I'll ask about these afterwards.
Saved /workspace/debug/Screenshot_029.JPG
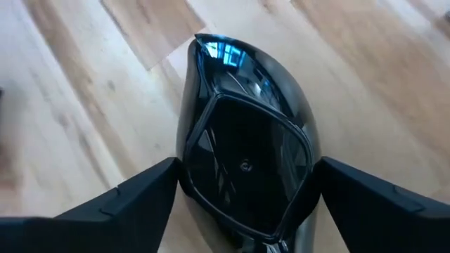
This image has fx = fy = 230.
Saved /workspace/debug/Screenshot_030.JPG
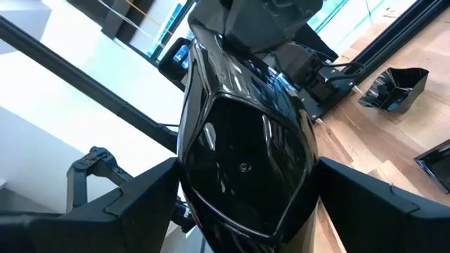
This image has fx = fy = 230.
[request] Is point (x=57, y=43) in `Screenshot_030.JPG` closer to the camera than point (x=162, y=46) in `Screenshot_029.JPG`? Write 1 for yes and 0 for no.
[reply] 0
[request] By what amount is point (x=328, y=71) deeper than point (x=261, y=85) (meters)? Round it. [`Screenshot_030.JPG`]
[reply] around 0.45 meters
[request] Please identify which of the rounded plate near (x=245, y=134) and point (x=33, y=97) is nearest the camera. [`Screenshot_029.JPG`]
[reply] the rounded plate near (x=245, y=134)
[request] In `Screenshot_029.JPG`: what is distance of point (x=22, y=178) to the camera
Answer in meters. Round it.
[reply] around 0.14 meters
